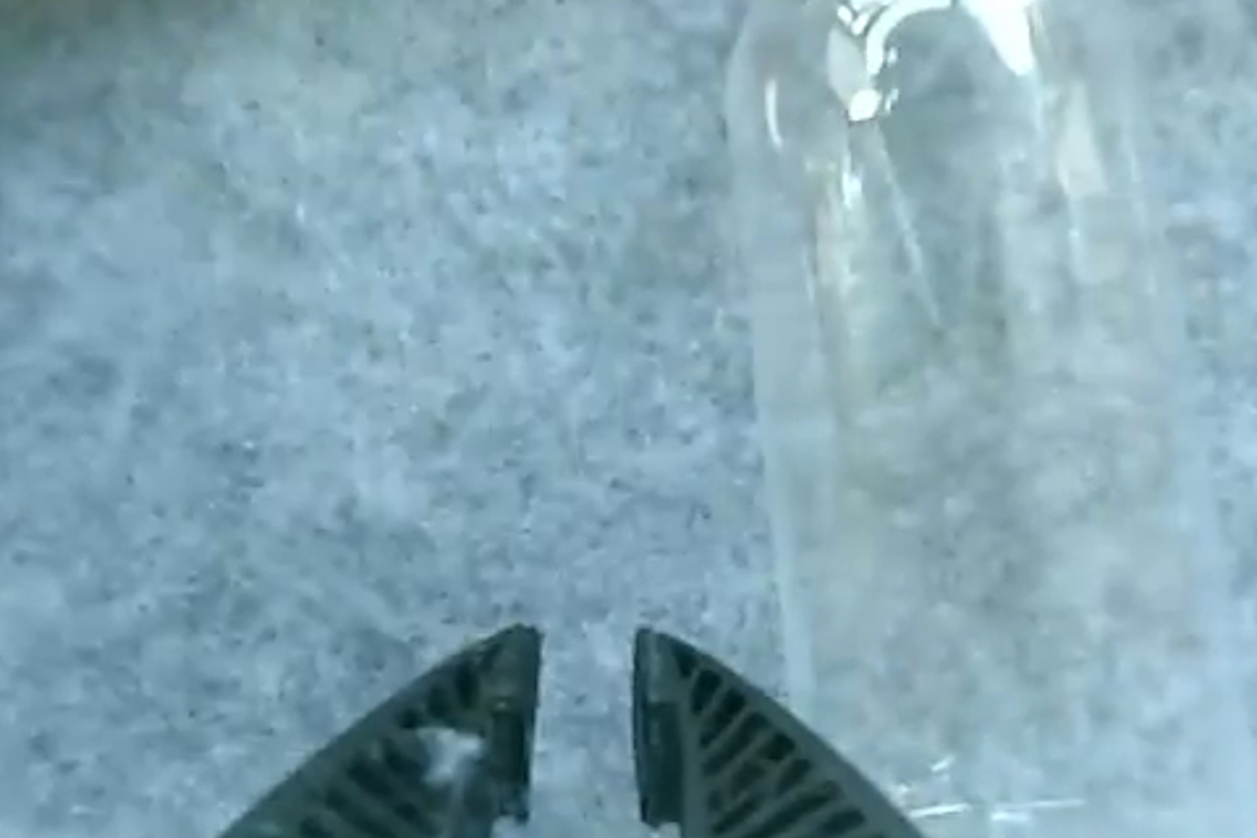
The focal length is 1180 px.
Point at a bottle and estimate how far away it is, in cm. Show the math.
Location: (1004, 603)
Opposite edges: (759, 392), (1180, 323)
Size in the image = √((1180 − 759)² + (392 − 323)²) = 427 px
True size ≈ 5.1 cm
Distance = focal length × true size / size in the image = 1180 × 5.1 / 427 = 14.1 cm
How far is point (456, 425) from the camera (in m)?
0.140
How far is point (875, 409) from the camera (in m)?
0.140
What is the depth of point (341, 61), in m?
0.146
